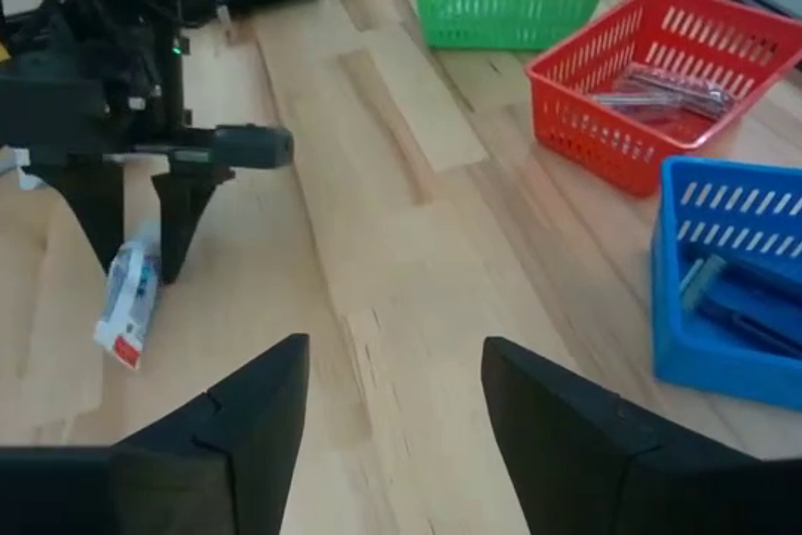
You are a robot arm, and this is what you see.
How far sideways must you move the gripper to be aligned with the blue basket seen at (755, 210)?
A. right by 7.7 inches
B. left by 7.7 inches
A
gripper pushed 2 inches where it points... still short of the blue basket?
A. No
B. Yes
B
